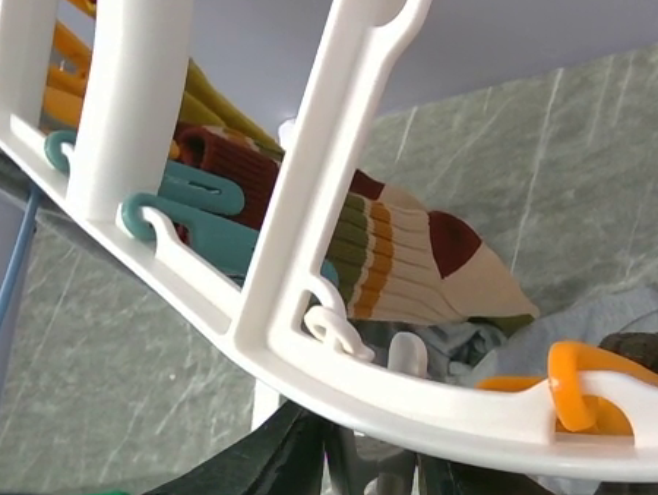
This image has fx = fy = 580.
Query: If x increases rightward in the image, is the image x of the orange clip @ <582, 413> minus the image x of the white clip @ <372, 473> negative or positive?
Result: positive
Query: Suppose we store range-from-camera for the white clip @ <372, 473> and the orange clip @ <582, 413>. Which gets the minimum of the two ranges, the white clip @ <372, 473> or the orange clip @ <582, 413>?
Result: the orange clip
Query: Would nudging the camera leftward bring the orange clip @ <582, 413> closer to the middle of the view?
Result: no
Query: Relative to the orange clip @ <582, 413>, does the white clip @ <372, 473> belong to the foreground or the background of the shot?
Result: the background
